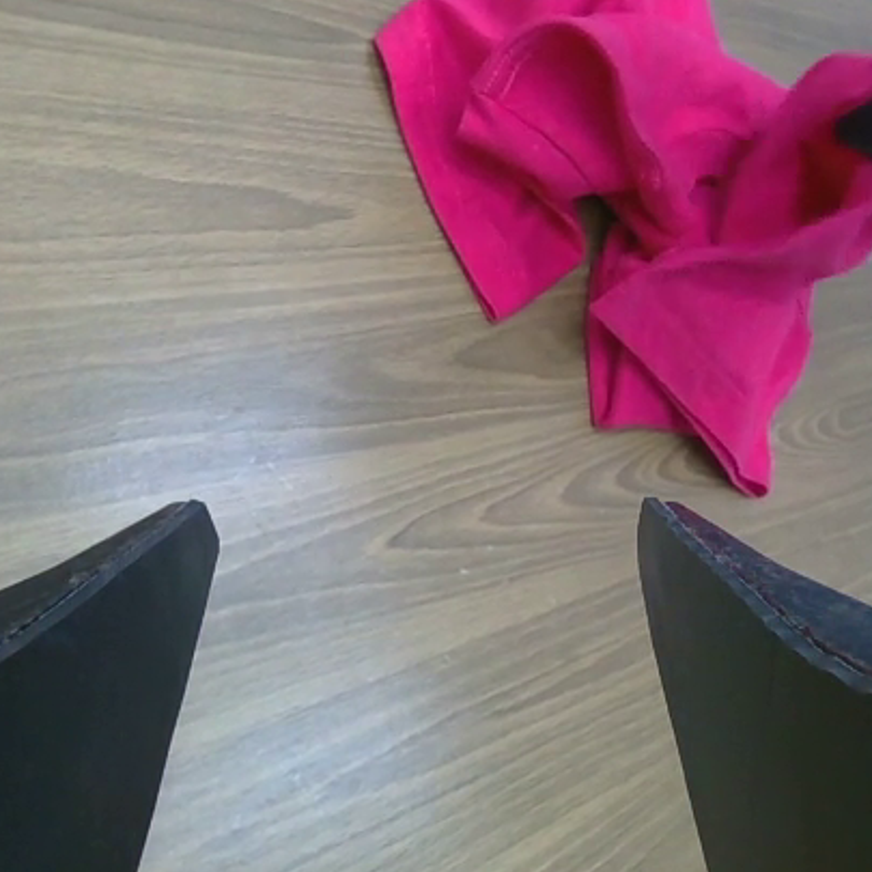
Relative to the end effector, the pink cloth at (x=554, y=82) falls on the right.
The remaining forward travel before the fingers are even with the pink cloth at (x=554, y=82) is 0.233 m.
